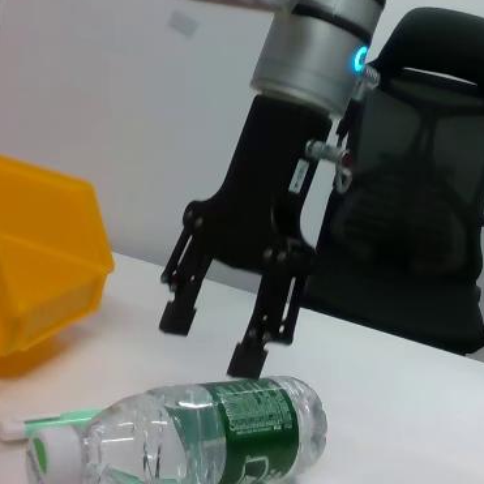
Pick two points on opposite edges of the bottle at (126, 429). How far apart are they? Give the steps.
True size ≈ 18.3 cm
Opposite edges: (15, 429), (326, 429)
Size in pixels = 326 − 15 = 311 px
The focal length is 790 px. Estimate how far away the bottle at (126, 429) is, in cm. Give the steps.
Distance = focal length × true size ÷ size in pixels = 790 × 18.3 ÷ 311 = 46.5 cm
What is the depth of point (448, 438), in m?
0.611
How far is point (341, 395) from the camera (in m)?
0.640
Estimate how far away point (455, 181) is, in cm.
228.8
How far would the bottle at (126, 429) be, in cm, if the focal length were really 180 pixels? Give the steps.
Distance = focal length × true size ÷ size in pixels = 180 × 18.3 ÷ 311 = 10.6 cm
